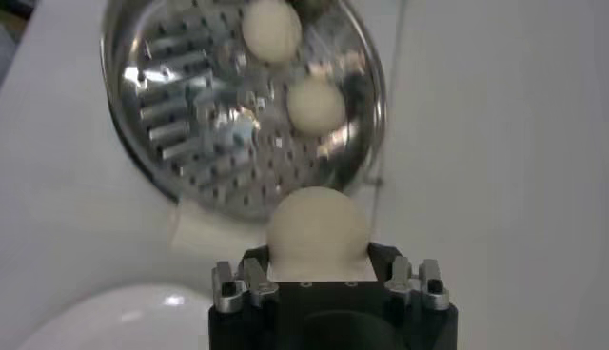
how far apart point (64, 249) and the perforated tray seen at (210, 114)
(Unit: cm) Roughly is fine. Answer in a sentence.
I get 26 cm.
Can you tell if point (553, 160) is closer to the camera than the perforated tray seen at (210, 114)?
no
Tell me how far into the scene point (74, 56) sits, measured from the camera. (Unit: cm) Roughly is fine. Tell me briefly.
About 43 cm from the camera.
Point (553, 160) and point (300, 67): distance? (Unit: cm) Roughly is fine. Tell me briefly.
approx 36 cm
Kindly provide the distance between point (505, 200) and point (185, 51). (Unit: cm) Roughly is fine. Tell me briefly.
Straight line: 47 cm.
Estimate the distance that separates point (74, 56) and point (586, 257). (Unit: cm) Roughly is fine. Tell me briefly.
Roughly 69 cm.
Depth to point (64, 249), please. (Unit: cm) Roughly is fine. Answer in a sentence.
Point (64, 249) sits about 40 cm away.
